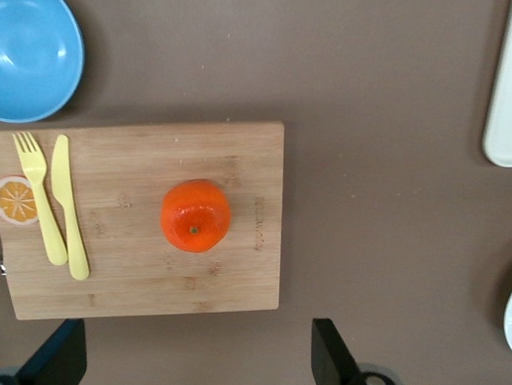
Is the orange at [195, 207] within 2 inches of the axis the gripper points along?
yes
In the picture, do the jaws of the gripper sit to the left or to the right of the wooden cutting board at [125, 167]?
right
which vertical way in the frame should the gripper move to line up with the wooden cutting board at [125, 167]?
up
